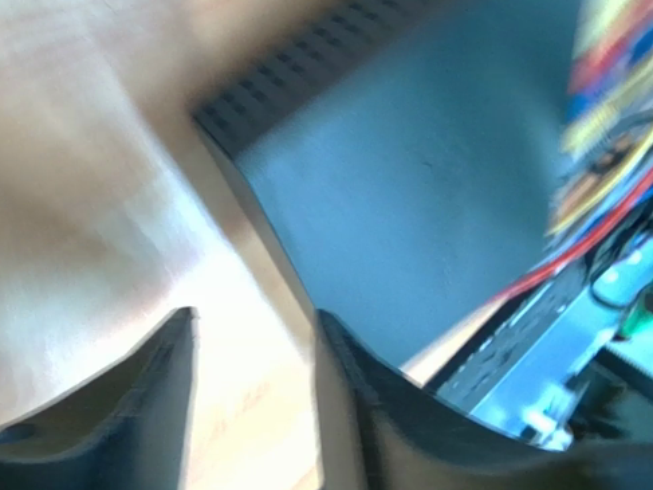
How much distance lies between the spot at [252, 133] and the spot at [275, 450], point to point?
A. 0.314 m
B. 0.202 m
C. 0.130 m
B
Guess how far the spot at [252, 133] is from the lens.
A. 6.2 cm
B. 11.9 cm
B
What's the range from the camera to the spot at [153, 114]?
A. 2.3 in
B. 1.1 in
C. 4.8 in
C
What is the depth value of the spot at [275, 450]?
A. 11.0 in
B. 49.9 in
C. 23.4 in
A
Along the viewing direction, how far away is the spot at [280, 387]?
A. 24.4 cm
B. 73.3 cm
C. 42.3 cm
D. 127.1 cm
A
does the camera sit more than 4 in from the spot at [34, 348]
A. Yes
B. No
A
